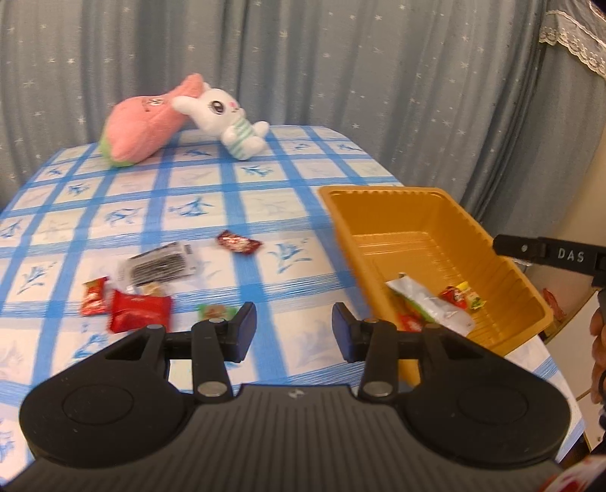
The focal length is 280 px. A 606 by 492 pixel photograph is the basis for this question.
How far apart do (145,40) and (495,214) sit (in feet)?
4.796

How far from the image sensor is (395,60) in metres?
0.687

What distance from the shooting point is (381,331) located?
3.62 inches

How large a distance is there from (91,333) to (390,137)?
990mm

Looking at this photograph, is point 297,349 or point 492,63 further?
point 492,63

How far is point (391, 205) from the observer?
37.5 cm

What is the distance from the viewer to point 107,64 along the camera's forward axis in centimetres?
49.1

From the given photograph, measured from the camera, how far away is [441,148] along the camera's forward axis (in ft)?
3.200

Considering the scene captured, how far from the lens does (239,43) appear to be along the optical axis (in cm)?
57.1

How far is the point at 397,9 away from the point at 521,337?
0.856 m

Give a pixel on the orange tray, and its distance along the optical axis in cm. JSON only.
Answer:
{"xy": [382, 196], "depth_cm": 36.7}

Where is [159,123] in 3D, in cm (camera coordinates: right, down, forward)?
(-24.8, -21.2, 44.3)

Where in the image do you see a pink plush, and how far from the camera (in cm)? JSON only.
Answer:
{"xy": [140, 128], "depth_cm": 41.6}

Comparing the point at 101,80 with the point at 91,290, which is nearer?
the point at 91,290

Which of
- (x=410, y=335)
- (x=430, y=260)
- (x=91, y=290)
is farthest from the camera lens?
(x=430, y=260)

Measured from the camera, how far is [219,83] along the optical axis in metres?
0.620

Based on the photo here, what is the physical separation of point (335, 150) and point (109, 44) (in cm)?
63.9

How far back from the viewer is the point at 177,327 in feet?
0.800

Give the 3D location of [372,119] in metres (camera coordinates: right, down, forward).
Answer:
(0.245, -0.382, 0.818)
